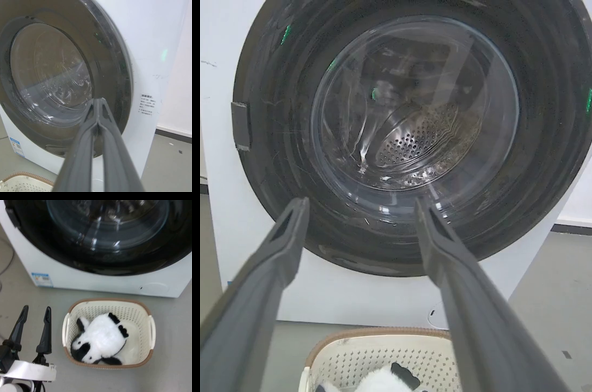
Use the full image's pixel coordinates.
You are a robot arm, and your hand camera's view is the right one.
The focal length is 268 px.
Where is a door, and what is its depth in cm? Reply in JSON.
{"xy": [554, 136], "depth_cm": 37.0}
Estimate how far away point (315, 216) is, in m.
0.420
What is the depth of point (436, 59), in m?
0.380
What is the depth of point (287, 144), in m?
0.382
